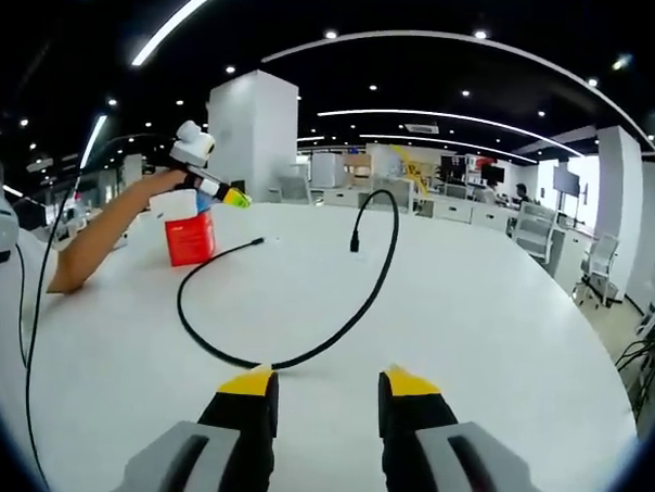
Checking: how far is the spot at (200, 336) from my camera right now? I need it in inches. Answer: approximately 7.8 in
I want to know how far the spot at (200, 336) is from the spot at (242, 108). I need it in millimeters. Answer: approximately 3304 mm
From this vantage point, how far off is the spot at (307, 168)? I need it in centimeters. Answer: approximately 258.6 cm
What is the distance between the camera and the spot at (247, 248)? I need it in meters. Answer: approximately 0.482 m
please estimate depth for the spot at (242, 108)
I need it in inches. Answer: approximately 102.5 in
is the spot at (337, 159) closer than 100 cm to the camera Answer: no
